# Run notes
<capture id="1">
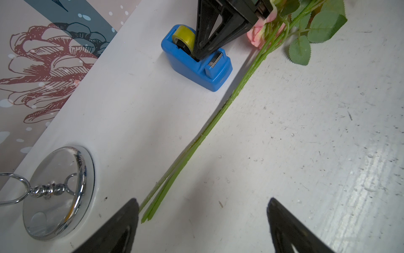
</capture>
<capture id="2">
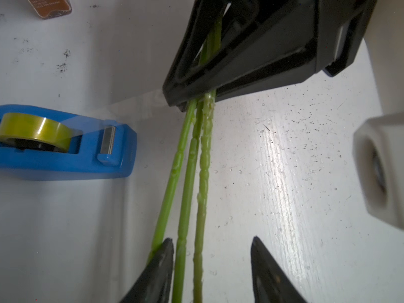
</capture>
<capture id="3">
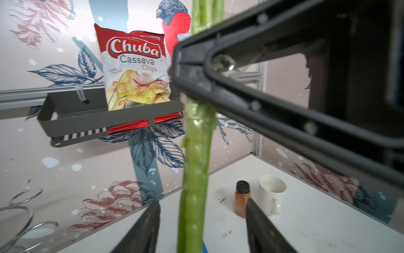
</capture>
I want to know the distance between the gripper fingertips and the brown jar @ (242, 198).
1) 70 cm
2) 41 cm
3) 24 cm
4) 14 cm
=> 2
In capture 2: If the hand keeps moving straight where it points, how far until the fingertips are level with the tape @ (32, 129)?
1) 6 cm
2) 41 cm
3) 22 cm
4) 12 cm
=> 1
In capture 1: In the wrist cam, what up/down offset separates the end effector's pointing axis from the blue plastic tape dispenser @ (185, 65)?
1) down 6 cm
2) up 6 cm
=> 2
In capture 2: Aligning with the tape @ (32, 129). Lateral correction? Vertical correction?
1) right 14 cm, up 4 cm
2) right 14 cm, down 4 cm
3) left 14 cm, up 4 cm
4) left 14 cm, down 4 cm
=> 3
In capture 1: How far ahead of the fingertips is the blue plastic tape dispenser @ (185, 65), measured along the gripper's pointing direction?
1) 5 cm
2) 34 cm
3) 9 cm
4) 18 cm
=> 4
